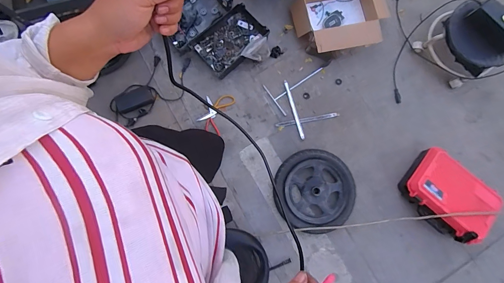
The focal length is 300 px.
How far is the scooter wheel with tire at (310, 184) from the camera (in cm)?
128.2
